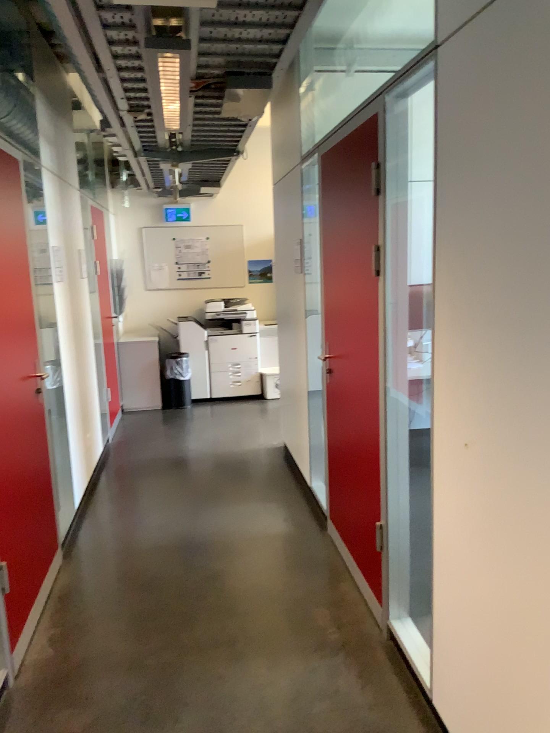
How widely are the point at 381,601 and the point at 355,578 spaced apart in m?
0.25

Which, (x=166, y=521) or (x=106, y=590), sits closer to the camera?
(x=106, y=590)

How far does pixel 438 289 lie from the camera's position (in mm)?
1773

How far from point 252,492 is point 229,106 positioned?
2.51 m

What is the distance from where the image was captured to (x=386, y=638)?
2.51m

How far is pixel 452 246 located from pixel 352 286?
96cm

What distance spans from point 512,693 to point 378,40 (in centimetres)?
405

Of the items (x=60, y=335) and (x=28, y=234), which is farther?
(x=60, y=335)

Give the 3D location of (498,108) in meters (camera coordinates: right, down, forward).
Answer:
(0.51, -0.57, 1.39)

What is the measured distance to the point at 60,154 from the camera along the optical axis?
391cm

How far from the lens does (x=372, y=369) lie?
2.49 m

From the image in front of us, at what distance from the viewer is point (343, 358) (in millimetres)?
2789

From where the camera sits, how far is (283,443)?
495 cm

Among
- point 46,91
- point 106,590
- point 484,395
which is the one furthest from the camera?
point 46,91

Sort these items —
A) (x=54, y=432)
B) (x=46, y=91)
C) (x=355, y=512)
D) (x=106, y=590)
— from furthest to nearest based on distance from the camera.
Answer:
(x=46, y=91), (x=54, y=432), (x=106, y=590), (x=355, y=512)

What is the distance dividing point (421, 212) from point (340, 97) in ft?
5.09

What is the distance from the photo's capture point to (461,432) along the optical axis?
1701 millimetres

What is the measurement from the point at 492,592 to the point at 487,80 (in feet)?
4.16

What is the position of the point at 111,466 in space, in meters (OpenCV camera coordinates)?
(-1.27, 0.85, 4.75)

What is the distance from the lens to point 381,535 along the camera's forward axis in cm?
258

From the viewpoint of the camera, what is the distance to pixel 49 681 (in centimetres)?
234

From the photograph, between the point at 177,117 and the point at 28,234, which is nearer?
the point at 177,117

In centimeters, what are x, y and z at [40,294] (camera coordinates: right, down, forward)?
(-122, -33, 317)
